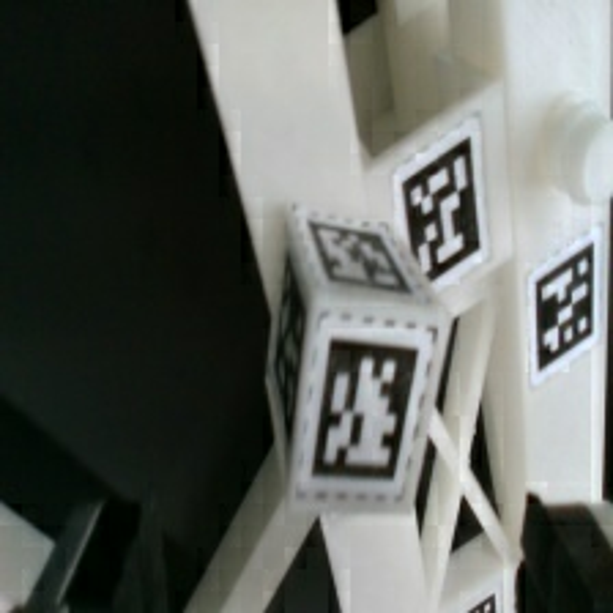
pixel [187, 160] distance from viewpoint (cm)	20.3
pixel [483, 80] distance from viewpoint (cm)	12.0
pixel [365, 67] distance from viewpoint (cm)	20.5
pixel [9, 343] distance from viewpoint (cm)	20.8
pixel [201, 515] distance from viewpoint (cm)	25.4
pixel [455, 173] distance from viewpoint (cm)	11.9
